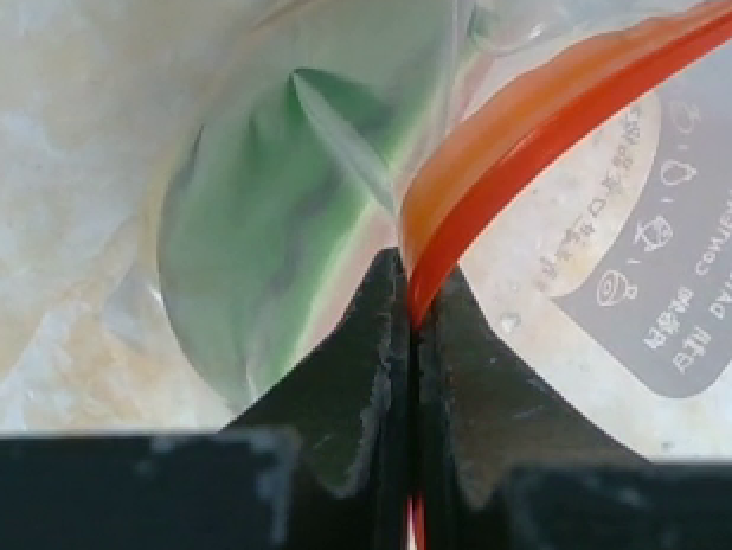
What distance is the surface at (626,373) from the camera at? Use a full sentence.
The surface at (626,373) sits 394 mm from the camera.
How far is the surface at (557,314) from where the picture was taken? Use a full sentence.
The surface at (557,314) has a depth from the camera of 388 mm.
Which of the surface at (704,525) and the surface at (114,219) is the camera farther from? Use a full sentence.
Seen from the camera, of the surface at (704,525) and the surface at (114,219) the further one is the surface at (114,219).
